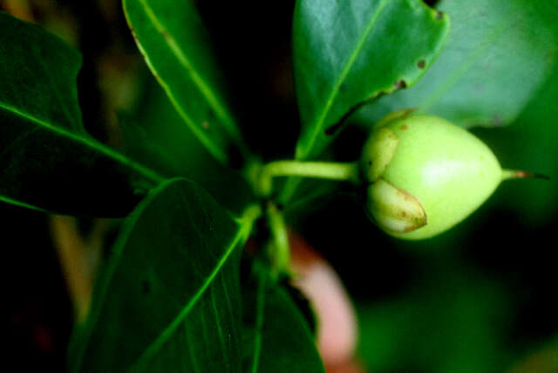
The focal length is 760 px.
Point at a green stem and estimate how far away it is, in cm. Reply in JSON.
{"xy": [306, 172], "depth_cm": 11.5}
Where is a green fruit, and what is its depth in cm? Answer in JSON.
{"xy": [425, 175], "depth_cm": 10.6}
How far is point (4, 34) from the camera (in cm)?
10.4
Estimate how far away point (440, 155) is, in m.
0.106
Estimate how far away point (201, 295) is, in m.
0.096
